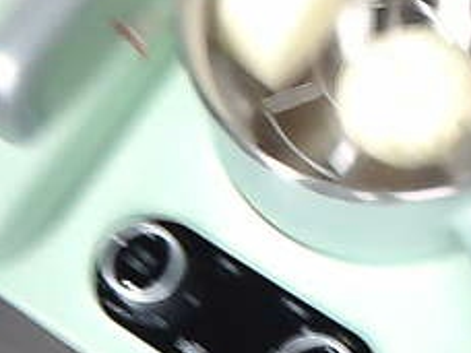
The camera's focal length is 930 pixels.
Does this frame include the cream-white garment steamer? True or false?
False

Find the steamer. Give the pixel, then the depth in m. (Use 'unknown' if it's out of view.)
x=397, y=5, 0.382 metres

